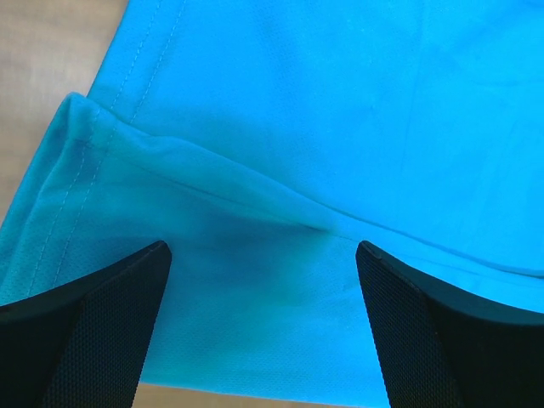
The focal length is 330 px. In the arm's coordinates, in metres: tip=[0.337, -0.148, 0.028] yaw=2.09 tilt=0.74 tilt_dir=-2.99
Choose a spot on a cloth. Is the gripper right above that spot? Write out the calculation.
Cloth: at (263, 136)
Going straight down, the gripper lands at: (253, 243)
Offset right in the picture ≈ 0.006 m
Offset up in the picture ≈ 0.049 m
Picture right, in the arm's axes = (cos(yaw), sin(yaw)) = (cos(2.09), sin(2.09)) = (-0.496, 0.868)
Picture up, in the arm's axes = (-sin(yaw), cos(yaw)) = (-0.868, -0.496)
Move = offset right * picture right + offset up * picture up = 0.006 * (-0.496, 0.868) + 0.049 * (-0.868, -0.496) = (-0.046, -0.019) m
New position = tip + move = (0.337, -0.148) + (-0.046, -0.019) = (0.291, -0.167) m
Distance to move = sqrt((-0.046)^2 + (-0.019)^2) = 0.050 m
Lined up (within 0.02 m)? 0.050 >= 0.02, so no
